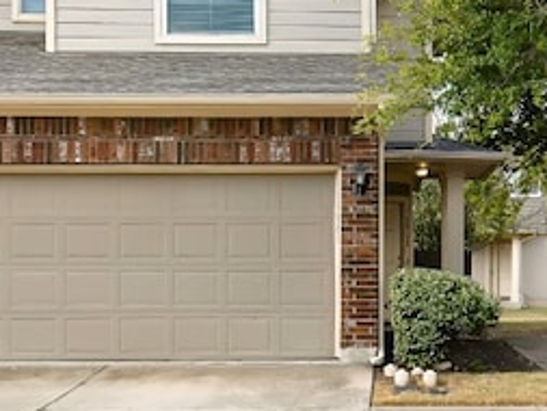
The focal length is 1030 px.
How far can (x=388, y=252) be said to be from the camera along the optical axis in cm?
1774

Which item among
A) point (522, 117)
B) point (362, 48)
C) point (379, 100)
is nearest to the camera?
point (379, 100)

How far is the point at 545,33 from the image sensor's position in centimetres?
925

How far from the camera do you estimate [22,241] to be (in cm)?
1181

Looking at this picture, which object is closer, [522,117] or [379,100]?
[379,100]

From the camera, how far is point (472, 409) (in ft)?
28.6

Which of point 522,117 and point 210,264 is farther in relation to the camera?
point 522,117

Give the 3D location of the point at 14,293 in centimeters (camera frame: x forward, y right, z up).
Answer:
(1179, -297, -100)

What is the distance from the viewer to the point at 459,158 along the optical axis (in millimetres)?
13322

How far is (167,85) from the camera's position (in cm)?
1149

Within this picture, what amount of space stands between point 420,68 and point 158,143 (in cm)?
344

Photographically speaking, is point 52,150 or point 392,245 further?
point 392,245

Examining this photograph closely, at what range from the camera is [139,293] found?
1178 centimetres

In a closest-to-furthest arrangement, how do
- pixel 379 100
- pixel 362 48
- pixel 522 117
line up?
pixel 379 100 → pixel 362 48 → pixel 522 117

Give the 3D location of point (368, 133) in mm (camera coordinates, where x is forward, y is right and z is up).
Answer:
(11199, 1038, 791)

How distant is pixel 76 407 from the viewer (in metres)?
9.07

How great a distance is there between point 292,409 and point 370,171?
3.55 m

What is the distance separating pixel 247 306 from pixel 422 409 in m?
3.46

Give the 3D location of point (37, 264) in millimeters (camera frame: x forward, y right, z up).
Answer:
(11799, -2702, -681)

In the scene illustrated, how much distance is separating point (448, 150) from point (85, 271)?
4973 millimetres

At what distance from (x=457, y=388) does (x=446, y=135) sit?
14.5 feet

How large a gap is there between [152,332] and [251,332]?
114 centimetres

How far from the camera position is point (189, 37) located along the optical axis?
1288cm
